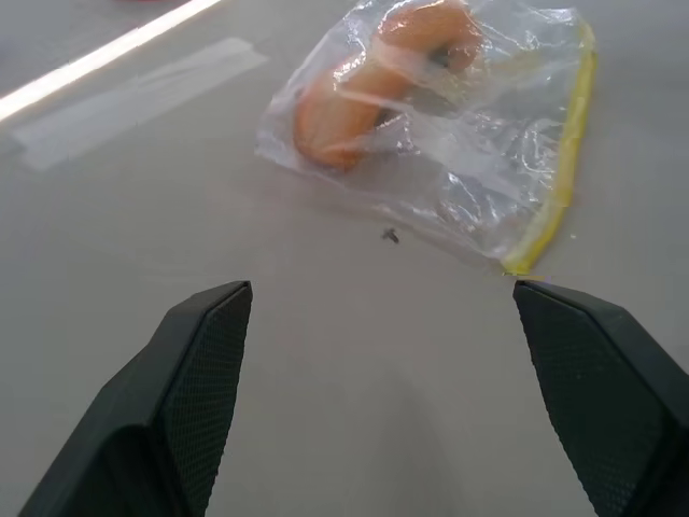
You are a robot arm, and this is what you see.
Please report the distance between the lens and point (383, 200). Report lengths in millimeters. Approx. 199 mm
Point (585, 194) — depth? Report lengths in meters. Approx. 0.192 m
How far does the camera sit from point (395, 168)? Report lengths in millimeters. Approx. 208 mm
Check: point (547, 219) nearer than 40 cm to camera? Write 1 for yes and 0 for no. 1
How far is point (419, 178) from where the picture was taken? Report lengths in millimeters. Approx. 203 mm
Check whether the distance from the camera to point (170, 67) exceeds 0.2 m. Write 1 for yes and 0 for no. 1
